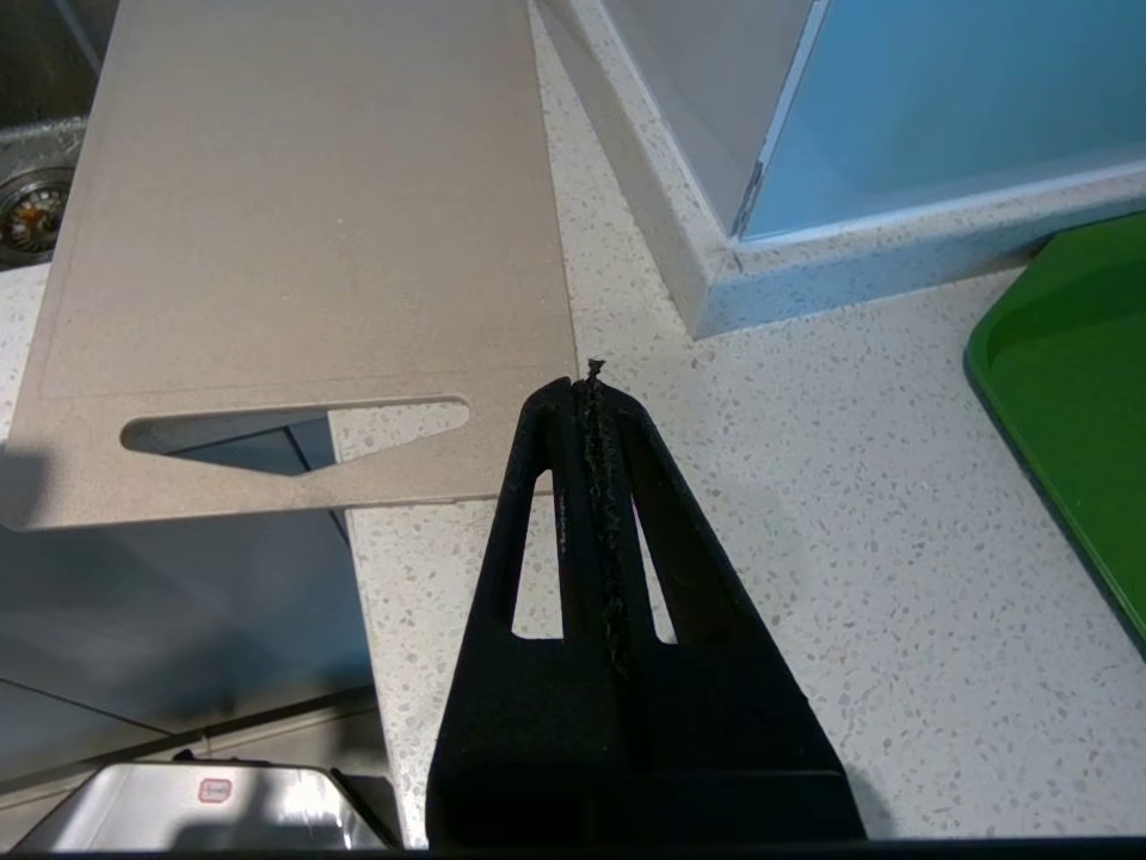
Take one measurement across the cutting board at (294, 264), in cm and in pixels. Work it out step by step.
Real size ≈ 25.4 cm
Endpoints: (53, 264), (561, 264)
Apparent size = 561 - 53 = 508 px
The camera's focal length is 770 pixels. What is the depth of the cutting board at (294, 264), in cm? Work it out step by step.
Distance from the camera = focal length × real size / apparent size = 770 × 25.4 / 508 = 38.5 cm
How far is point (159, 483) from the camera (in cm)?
32.5
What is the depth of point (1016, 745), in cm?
27.3
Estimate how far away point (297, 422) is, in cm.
33.8
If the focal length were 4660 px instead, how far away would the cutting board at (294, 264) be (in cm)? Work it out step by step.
Distance from the camera = focal length × real size / apparent size = 4660 × 25.4 / 508 = 233.0 cm
